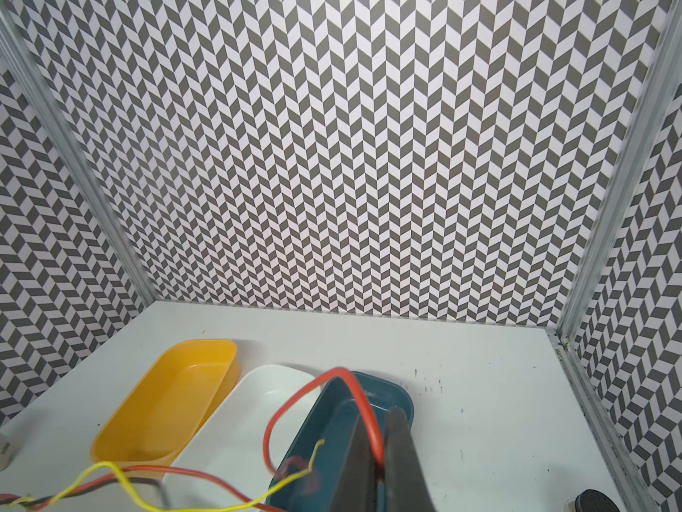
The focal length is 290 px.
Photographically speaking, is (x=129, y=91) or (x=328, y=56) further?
(x=129, y=91)

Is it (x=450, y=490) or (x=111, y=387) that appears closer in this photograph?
(x=450, y=490)

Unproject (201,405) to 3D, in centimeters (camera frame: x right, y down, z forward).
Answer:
(-29.3, 30.0, 62.8)

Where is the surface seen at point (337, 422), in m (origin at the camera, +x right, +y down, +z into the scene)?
(-0.003, 0.285, 0.513)

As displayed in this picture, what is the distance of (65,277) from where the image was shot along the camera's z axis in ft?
2.478

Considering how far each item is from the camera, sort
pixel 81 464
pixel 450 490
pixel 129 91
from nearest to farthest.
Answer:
1. pixel 450 490
2. pixel 81 464
3. pixel 129 91

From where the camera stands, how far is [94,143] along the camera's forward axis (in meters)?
0.734

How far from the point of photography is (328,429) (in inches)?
19.66

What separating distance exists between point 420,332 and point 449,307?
0.090 metres

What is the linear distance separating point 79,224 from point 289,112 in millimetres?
625

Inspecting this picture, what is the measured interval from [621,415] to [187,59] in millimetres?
1019

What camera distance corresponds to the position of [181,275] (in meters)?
0.867

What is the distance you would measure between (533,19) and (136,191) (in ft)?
2.912

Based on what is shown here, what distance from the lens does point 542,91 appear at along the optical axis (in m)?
0.438

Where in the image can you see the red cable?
(334, 370)

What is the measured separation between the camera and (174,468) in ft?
1.506

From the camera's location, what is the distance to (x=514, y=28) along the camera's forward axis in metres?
0.414

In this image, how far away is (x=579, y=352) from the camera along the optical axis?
60.2 centimetres
